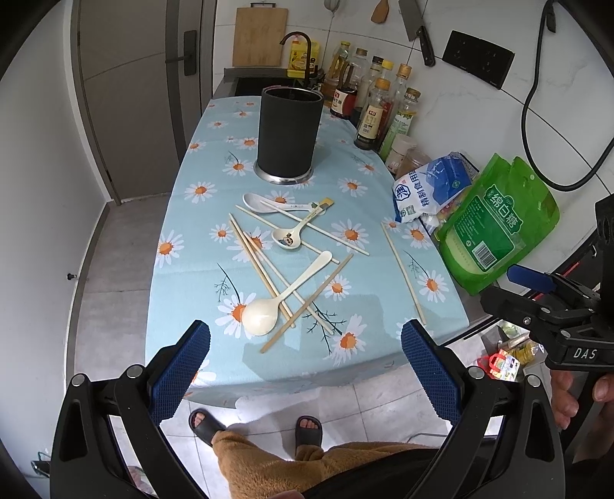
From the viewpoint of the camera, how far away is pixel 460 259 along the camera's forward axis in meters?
0.35

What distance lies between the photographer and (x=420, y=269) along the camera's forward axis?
14.23 inches

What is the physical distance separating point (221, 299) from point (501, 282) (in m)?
0.45

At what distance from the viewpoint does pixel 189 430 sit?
0.76 m

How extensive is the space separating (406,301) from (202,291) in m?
0.28

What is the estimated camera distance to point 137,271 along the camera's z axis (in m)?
1.17

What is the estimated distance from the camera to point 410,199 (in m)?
0.42

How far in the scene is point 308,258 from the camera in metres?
0.34

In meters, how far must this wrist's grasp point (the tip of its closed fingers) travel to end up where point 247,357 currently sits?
0.16

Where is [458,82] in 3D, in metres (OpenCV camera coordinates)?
(0.305, -0.357, 0.311)

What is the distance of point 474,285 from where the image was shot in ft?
1.10

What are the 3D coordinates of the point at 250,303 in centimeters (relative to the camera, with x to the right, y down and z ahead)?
(-7.0, 5.6, 27.6)

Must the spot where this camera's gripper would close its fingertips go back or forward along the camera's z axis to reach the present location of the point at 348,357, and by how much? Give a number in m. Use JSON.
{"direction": "forward", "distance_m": 0.132}

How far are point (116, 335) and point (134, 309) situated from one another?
193 mm

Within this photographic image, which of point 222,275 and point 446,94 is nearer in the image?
point 222,275

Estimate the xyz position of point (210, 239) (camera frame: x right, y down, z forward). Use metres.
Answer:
(-0.145, -0.025, 0.331)

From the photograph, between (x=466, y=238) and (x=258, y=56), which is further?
(x=258, y=56)

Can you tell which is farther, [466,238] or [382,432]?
[382,432]

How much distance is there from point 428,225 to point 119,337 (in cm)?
144.5

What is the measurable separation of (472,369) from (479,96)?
47.7 centimetres

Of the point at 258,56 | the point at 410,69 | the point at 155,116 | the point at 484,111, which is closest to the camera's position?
the point at 484,111

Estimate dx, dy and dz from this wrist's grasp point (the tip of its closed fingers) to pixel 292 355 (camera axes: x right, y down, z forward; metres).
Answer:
(-0.019, 0.078, 0.126)

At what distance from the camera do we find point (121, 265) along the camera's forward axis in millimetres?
1165

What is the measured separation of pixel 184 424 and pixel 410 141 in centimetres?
134.3

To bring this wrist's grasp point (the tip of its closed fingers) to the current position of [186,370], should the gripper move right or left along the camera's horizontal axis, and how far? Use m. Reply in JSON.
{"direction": "left", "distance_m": 0.051}

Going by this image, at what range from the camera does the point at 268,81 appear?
97.4cm

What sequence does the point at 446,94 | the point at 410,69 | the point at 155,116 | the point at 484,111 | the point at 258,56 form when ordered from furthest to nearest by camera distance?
the point at 155,116, the point at 258,56, the point at 410,69, the point at 446,94, the point at 484,111
